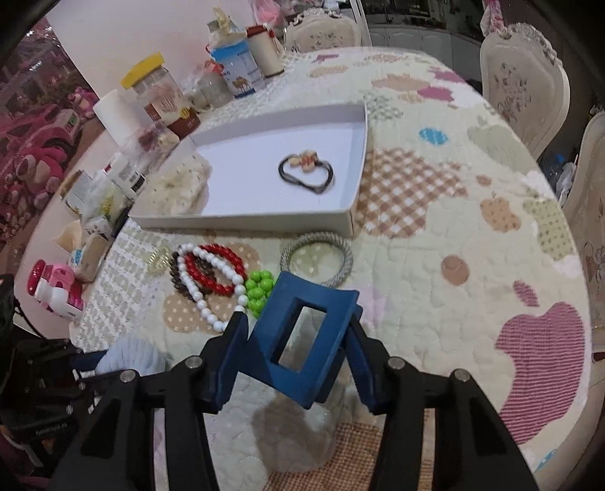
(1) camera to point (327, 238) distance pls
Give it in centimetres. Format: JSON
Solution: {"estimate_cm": 19.7}
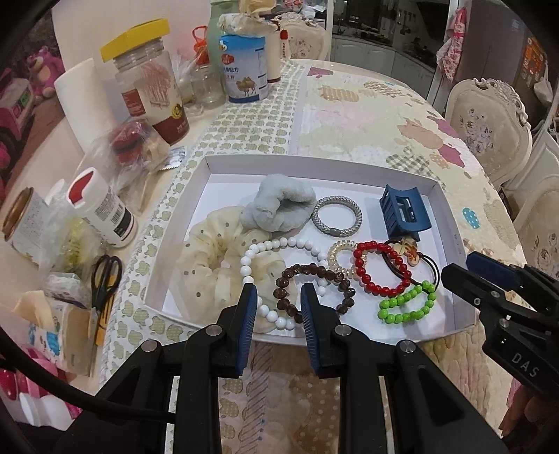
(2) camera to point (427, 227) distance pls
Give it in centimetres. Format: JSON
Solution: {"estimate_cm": 20.2}
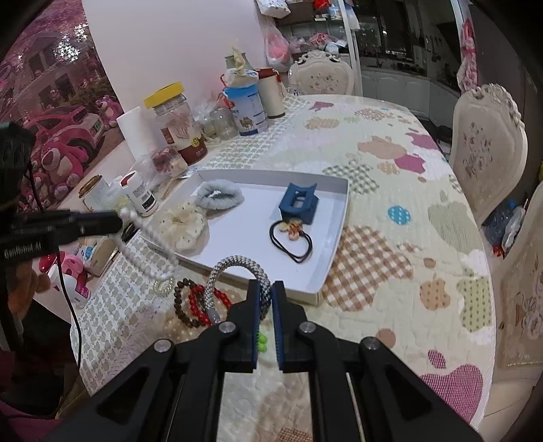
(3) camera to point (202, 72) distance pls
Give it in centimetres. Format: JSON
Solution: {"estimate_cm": 66.7}
